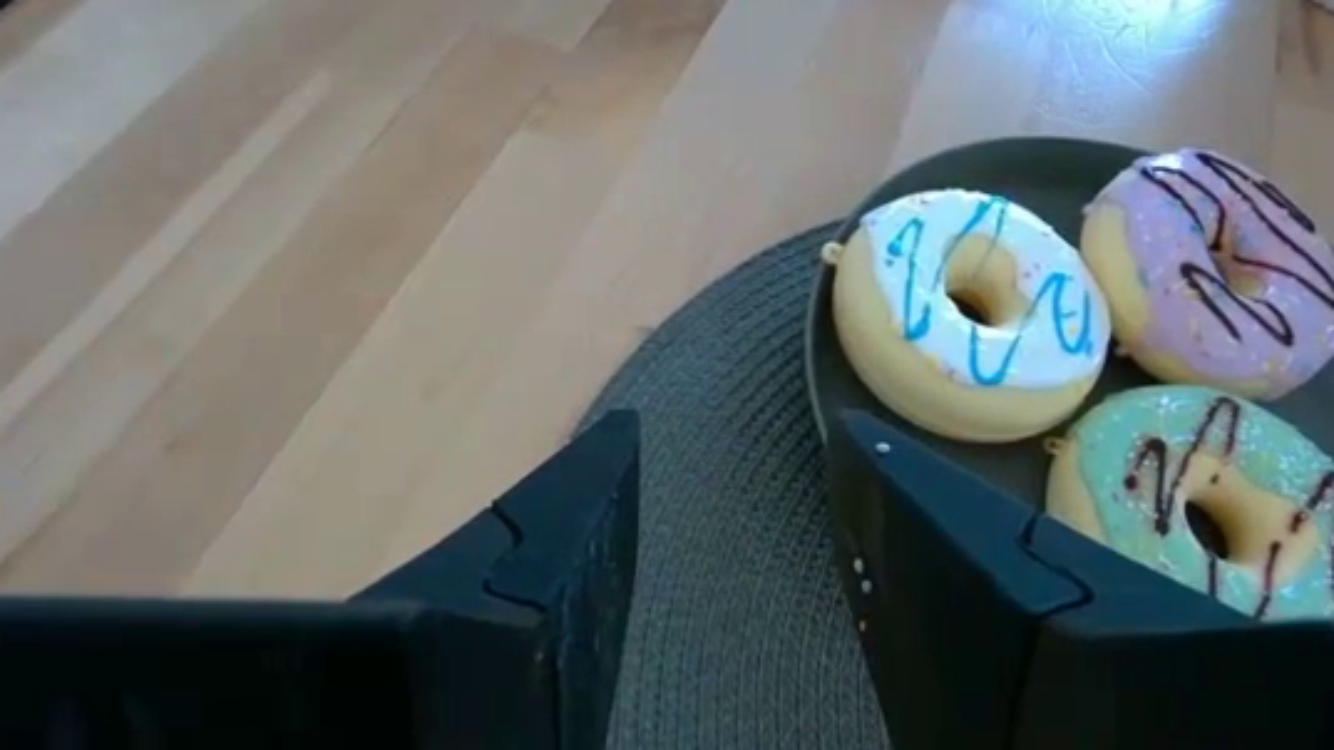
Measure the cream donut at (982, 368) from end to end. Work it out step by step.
True size ≈ 7.9 cm
Opposite edges: (910, 198), (1027, 433)
Size in the image = √((1027 − 910)² + (433 − 198)²) = 263 px
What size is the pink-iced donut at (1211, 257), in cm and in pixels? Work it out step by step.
True size ≈ 8.0 cm
Opposite edges: (1114, 180), (1310, 376)
Size in the image = √((1310 − 1114)² + (376 − 180)²) = 277 px
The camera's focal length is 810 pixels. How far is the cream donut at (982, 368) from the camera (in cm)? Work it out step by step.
Distance = focal length × true size / size in the image = 810 × 7.9 / 263 = 24.3 cm
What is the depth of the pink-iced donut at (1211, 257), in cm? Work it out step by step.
Distance = focal length × true size / size in the image = 810 × 8.0 / 277 = 23.4 cm
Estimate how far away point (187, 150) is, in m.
0.31
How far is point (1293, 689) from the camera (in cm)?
3.7
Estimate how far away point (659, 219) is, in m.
0.30
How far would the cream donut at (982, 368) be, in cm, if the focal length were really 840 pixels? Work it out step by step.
Distance = focal length × true size / size in the image = 840 × 7.9 / 263 = 25.2 cm
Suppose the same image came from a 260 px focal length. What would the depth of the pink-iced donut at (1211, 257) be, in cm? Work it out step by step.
Distance = focal length × true size / size in the image = 260 × 8.0 / 277 = 7.5 cm
